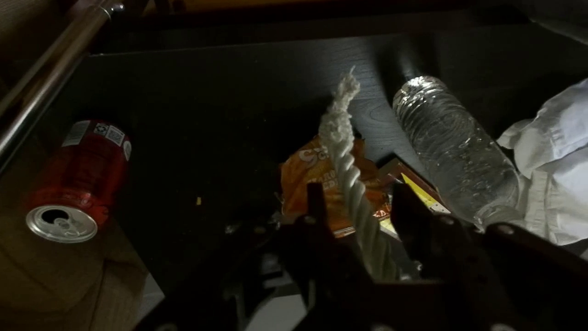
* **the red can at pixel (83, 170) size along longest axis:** 12 centimetres
